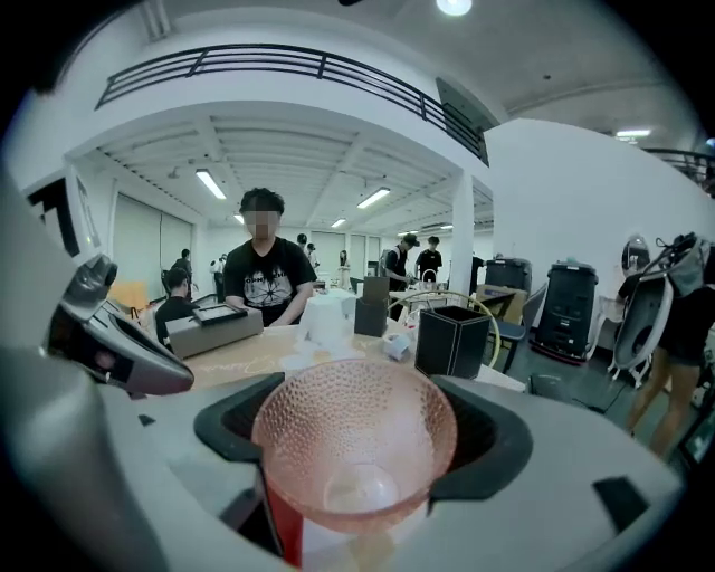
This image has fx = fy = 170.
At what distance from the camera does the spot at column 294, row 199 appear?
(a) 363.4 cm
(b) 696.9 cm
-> a
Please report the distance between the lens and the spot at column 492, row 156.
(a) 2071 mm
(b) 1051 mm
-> a
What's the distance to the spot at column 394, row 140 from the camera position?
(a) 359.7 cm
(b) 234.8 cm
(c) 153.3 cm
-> c
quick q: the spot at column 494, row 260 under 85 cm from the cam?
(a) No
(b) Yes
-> a
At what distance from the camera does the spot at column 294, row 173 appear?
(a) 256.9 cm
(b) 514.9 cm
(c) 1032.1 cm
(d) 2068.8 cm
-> a
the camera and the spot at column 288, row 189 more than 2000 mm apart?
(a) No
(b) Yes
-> b
